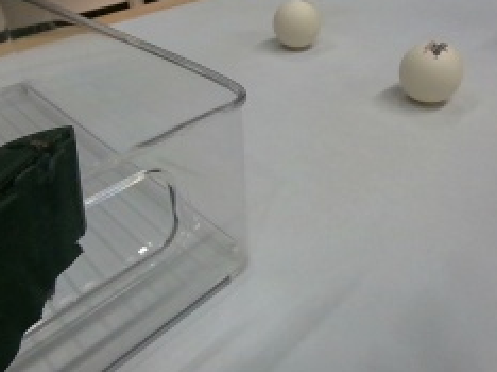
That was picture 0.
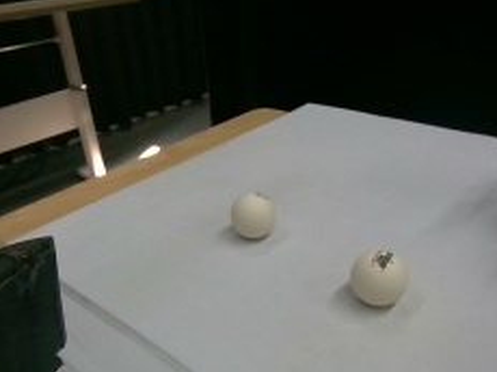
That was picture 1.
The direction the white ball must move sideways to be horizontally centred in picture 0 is left.
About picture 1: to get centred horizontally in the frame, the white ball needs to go left.
